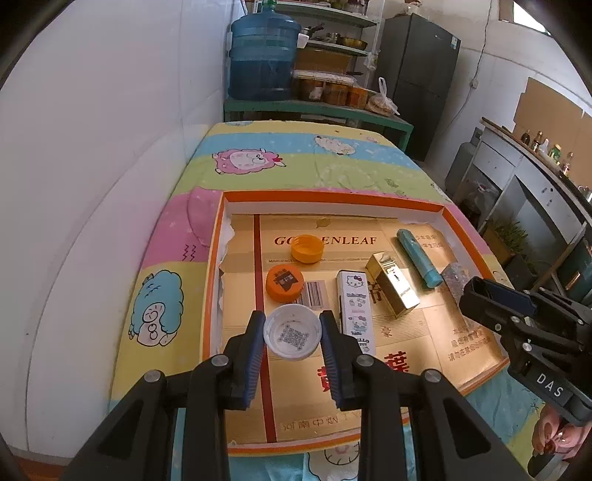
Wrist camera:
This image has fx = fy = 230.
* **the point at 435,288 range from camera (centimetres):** 21
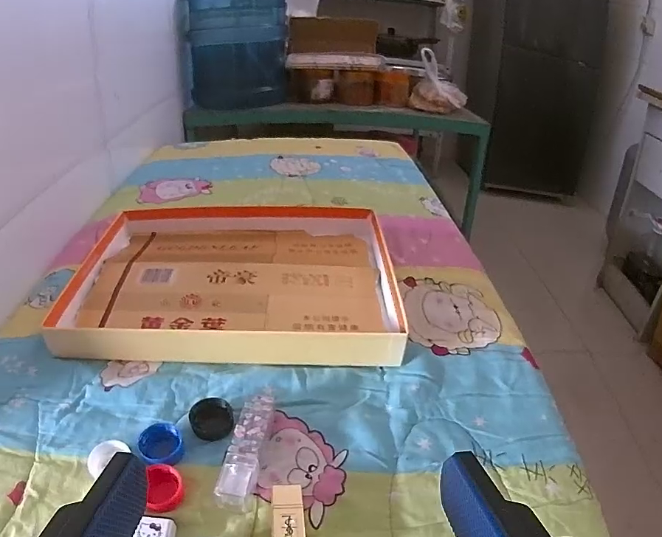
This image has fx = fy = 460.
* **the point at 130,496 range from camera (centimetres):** 9
